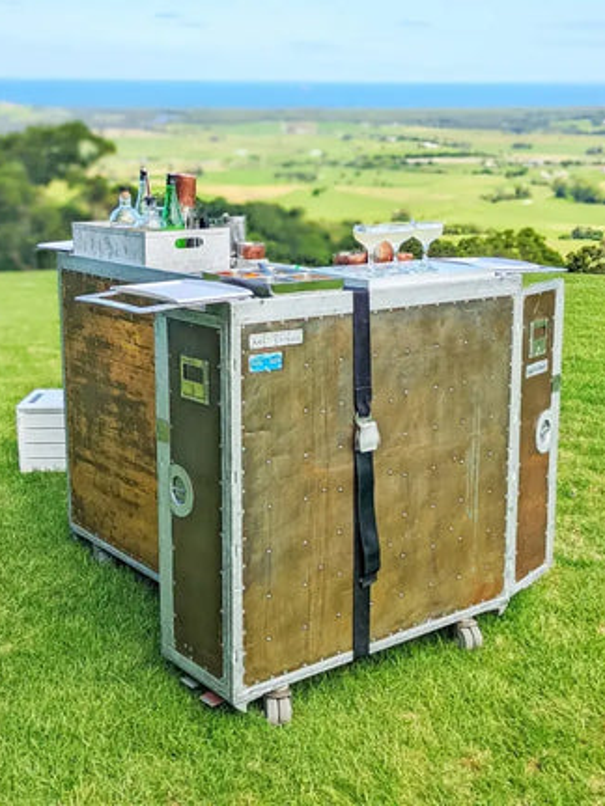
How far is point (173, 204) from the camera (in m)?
4.92
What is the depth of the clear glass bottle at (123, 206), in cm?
526.6
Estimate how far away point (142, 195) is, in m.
5.14
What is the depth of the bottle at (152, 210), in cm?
503.1
